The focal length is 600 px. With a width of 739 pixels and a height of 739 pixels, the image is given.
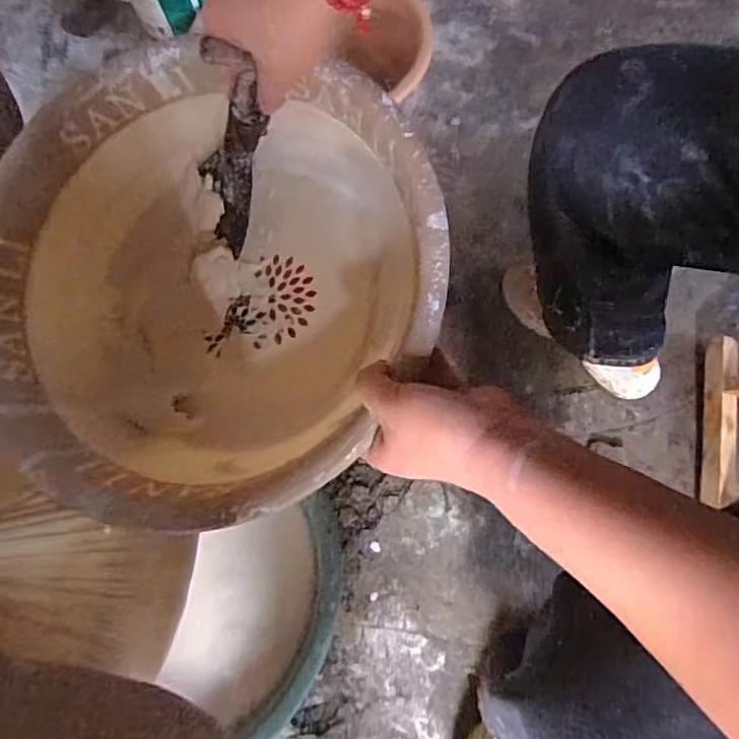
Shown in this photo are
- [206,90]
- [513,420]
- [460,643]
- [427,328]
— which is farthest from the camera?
[460,643]

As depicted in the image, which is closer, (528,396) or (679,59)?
(679,59)

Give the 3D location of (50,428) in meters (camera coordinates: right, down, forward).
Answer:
(-0.243, 0.043, 0.480)

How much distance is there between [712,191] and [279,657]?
27.66 inches

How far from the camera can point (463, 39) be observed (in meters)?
1.265

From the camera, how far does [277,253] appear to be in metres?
0.569

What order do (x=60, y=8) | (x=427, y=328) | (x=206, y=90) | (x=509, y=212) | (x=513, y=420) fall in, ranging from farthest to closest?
(x=60, y=8) → (x=509, y=212) → (x=206, y=90) → (x=427, y=328) → (x=513, y=420)

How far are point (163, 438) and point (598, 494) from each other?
35.9cm

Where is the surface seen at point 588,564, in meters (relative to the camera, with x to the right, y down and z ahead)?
(0.118, 0.104, 0.330)

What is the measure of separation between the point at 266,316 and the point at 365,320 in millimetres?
95

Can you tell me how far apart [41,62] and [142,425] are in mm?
1265

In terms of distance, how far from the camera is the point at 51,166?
1.677 feet

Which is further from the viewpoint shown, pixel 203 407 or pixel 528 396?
pixel 528 396

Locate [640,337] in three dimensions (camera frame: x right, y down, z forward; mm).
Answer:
(377, -46, 821)

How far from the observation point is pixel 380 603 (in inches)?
35.04

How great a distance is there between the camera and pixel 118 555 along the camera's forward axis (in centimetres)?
49.3

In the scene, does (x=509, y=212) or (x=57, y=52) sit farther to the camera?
(x=57, y=52)

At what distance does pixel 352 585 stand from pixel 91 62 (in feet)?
4.162

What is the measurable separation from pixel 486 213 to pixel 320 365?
62.2 cm

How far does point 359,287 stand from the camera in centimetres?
53.9

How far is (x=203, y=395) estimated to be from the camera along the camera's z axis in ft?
1.780

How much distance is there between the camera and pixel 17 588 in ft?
1.324

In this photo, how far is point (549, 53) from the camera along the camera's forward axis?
1181 mm
